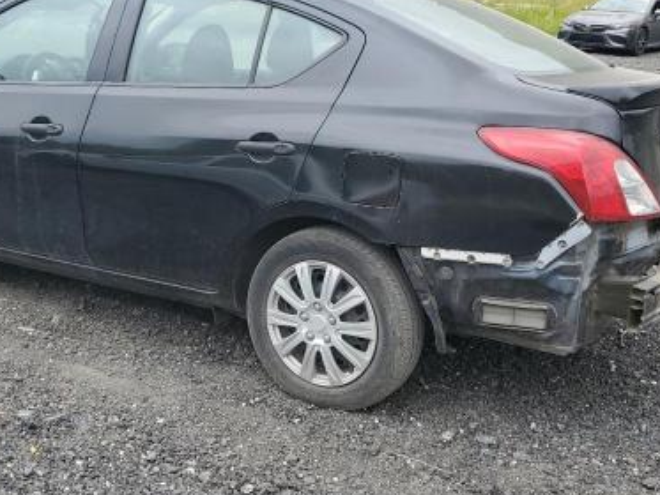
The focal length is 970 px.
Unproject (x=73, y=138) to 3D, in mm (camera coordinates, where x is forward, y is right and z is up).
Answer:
(4187, -1127, 476)

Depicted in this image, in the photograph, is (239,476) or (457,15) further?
(457,15)

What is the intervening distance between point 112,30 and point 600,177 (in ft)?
7.27

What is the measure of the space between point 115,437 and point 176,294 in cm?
79

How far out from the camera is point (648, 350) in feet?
14.9

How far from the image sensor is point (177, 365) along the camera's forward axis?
418 centimetres

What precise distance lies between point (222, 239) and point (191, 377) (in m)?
0.61

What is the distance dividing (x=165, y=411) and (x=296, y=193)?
3.22 ft

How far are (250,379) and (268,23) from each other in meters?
1.47

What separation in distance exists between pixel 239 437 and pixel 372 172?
1.08 meters

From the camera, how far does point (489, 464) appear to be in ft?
11.5

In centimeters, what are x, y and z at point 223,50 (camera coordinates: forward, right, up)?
(401, -44, 82)

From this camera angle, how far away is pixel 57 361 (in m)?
4.16

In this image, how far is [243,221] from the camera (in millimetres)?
3821

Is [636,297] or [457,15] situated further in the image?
[457,15]

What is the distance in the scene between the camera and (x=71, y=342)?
436cm

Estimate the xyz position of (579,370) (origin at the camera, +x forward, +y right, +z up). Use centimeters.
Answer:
(431, 106, -52)

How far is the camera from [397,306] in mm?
3574

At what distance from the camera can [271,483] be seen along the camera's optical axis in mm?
3301

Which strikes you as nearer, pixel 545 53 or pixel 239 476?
pixel 239 476

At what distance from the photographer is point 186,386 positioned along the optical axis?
3987 mm
